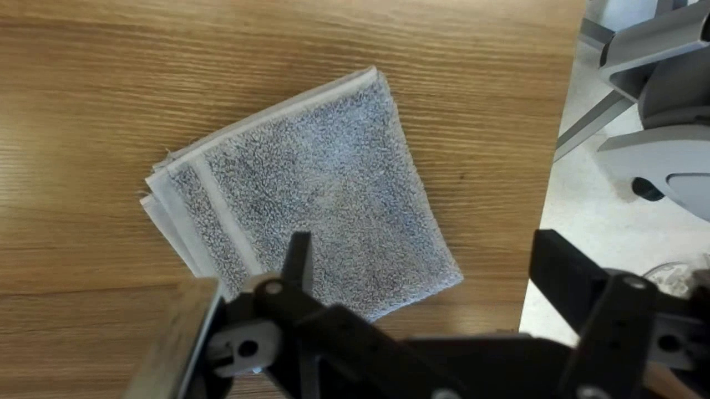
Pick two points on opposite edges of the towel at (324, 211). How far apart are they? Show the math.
Real span: about 18.0 cm
Opposite edges: (190, 269), (416, 173)
Span in the image = sqrt((416 - 190)^2 + (269 - 173)^2) = 246 px
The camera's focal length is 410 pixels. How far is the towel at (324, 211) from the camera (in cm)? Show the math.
Distance from the camera = focal length * real span / span in the image = 410 * 18.0 / 246 = 30.0 cm
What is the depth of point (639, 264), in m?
1.220
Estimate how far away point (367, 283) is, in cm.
32.5
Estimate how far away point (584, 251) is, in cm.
118.8
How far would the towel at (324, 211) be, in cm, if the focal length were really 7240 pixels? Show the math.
Distance from the camera = focal length * real span / span in the image = 7240 * 18.0 / 246 = 529.8 cm
